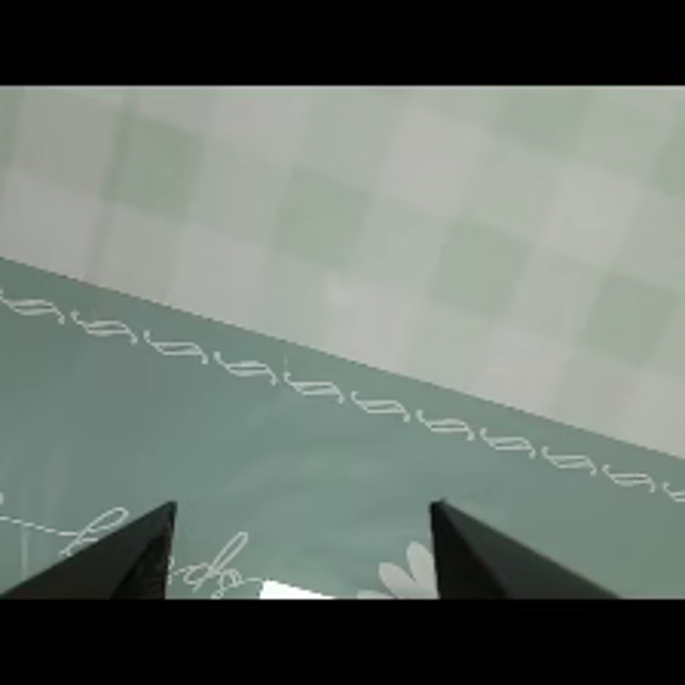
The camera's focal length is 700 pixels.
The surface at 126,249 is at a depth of 33 cm.
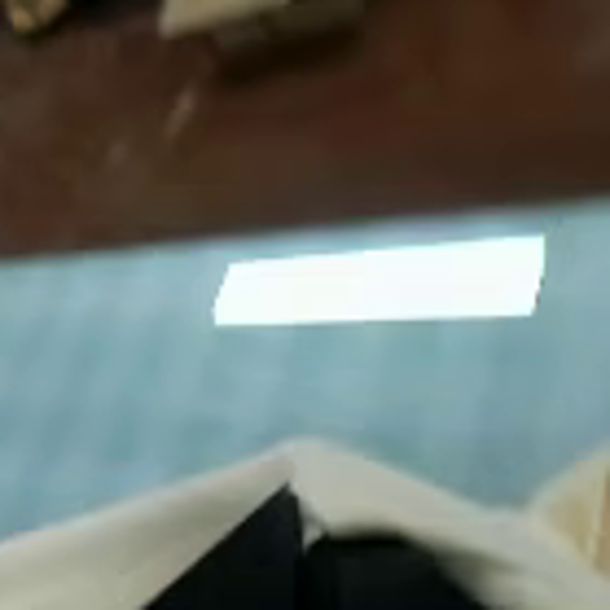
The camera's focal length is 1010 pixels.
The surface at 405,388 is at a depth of 56 cm.
